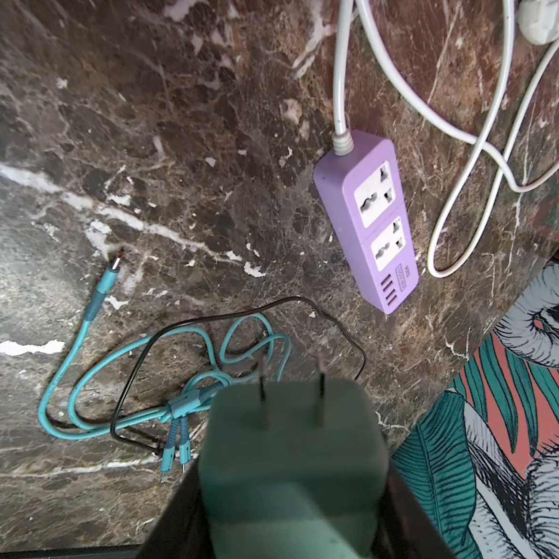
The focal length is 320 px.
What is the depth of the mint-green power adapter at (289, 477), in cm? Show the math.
Actual size ≈ 3.9 cm
Edge pixels: (199, 477), (386, 477)
Apparent size = 386 − 199 = 187 px
Distance from the camera = focal length × actual size / apparent size = 320 × 3.9 / 187 = 6.7 cm
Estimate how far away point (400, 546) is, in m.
0.06
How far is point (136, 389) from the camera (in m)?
0.22
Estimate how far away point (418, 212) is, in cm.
32.2
